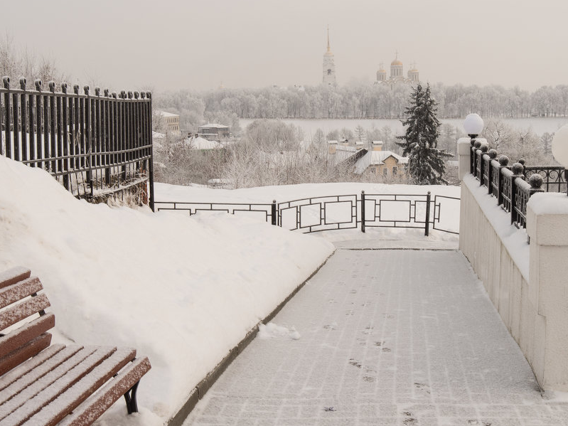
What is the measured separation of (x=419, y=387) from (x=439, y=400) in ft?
0.98

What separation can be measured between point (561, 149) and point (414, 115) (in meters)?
46.6

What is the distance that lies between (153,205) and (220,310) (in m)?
6.64

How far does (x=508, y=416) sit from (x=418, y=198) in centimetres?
2021

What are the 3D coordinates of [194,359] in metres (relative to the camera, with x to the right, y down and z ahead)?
(-0.66, 1.09, 5.05)

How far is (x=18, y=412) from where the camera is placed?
121 inches

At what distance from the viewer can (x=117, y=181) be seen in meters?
11.1

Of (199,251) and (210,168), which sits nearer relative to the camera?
(199,251)

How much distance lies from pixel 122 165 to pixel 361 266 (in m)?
4.24

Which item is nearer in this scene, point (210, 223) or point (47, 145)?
point (47, 145)

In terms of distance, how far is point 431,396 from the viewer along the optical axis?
4.79 meters

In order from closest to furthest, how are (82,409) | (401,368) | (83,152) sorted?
(82,409) < (401,368) < (83,152)

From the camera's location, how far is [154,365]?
4800 mm

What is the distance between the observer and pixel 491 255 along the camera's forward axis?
7913mm

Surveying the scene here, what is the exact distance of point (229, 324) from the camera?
239 inches

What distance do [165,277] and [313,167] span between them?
149ft

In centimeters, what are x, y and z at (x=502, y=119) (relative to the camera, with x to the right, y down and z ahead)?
(2511, -1074, 7611)

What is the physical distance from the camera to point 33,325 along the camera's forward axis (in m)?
3.84

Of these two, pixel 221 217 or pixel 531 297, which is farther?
pixel 221 217

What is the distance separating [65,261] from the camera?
554cm

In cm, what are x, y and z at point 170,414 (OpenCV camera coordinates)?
(-71, 127, 429)

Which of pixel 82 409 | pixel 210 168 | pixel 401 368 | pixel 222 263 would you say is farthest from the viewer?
pixel 210 168

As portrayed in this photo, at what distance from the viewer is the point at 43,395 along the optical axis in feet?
10.7
